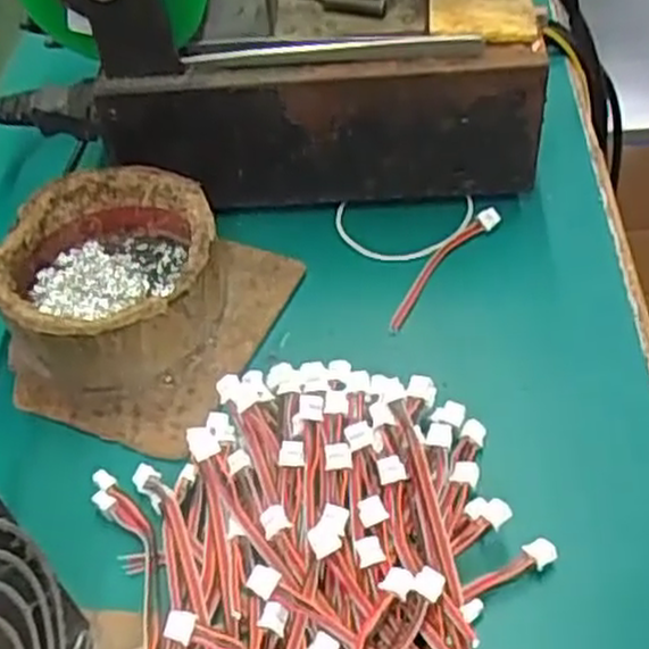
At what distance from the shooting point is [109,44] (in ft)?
1.052

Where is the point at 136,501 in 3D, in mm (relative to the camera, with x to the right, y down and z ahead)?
(-63, 59, 285)

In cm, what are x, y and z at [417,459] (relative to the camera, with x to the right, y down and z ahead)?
(3.0, 4.3, 27.4)

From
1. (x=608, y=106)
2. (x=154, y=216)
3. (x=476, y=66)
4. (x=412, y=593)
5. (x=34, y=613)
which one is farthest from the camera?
(x=608, y=106)

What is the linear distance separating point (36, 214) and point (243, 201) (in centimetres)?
8.8

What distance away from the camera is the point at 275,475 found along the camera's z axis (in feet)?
0.899

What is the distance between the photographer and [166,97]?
0.331 meters

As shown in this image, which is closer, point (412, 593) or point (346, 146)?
point (412, 593)

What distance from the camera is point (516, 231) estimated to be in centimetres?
36.0

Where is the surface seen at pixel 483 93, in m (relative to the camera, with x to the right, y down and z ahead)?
(0.062, -0.090, 0.328)

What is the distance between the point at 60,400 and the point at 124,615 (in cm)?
8.9

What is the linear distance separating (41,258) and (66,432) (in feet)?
0.269

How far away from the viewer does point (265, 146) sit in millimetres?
347

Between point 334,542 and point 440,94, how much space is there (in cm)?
17.8

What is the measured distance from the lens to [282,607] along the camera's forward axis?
24.5 cm

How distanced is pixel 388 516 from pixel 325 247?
0.139 metres

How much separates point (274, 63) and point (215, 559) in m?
0.186

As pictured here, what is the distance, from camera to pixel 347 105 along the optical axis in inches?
13.12

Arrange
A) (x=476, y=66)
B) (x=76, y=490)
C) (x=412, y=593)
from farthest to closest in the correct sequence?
(x=476, y=66), (x=76, y=490), (x=412, y=593)

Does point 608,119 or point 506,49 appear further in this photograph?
point 608,119

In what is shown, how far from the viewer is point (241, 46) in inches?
13.13

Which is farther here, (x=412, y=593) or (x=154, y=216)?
(x=154, y=216)

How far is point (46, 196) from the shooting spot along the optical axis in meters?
0.333
